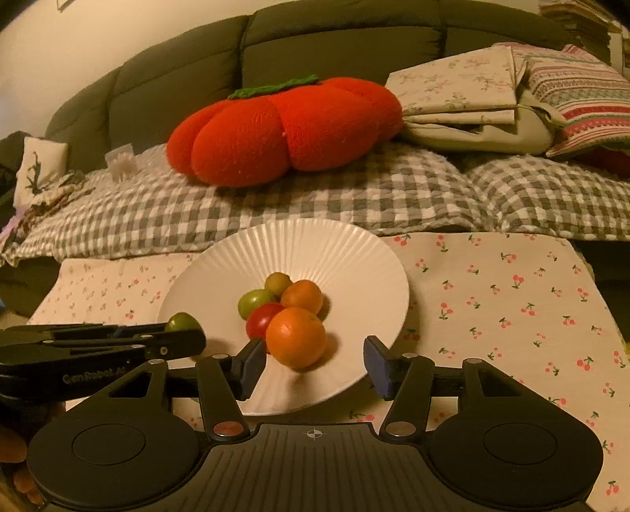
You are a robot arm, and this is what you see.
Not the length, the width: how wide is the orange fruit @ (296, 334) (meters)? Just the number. 0.042
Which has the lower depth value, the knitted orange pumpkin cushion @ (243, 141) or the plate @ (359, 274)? plate
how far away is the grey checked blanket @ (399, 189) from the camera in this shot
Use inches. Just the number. 13.4
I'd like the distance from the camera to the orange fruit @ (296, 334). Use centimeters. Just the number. 18.7
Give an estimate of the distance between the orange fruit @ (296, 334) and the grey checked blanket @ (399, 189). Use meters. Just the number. 0.237
